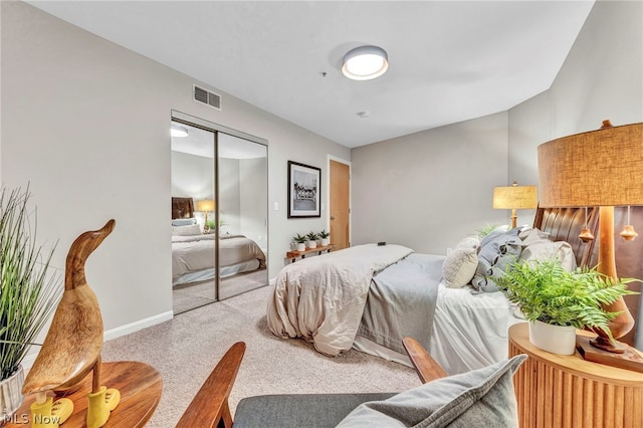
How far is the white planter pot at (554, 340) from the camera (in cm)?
92.5
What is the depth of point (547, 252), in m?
1.482
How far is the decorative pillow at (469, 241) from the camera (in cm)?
265.4
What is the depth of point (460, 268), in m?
1.751
